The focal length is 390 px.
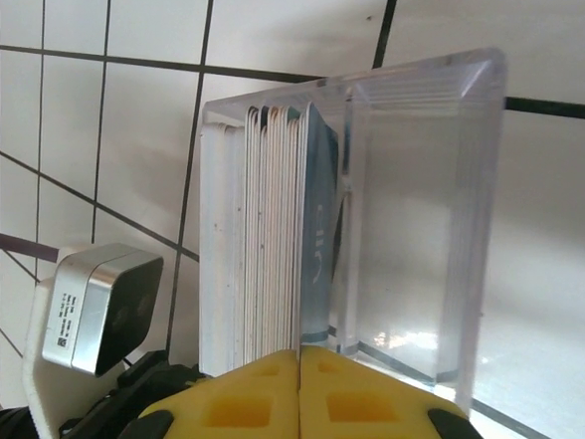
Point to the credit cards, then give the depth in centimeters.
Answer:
(271, 239), 10.0 centimeters

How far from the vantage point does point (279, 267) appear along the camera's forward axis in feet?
0.324

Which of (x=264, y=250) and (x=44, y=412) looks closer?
(x=264, y=250)

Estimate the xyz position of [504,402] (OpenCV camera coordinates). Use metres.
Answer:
(0.071, 0.061, 0.129)

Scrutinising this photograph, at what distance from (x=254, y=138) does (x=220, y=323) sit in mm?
59

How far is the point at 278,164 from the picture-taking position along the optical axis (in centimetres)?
9.6

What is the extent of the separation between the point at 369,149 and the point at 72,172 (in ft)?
0.822

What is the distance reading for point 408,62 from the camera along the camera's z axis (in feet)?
0.458

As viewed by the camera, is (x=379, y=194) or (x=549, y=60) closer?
(x=549, y=60)

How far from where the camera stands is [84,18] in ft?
0.897

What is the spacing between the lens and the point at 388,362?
154mm

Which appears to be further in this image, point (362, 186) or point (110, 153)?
point (110, 153)

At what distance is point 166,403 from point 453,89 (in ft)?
0.407

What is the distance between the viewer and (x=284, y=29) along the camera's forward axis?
0.562 feet

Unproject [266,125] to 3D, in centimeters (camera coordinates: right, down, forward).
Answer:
(-0.7, -2.3, 9.8)

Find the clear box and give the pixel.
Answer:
[421,229]

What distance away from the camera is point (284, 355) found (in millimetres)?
84

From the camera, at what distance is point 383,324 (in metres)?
0.154

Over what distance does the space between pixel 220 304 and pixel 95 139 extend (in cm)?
21.0
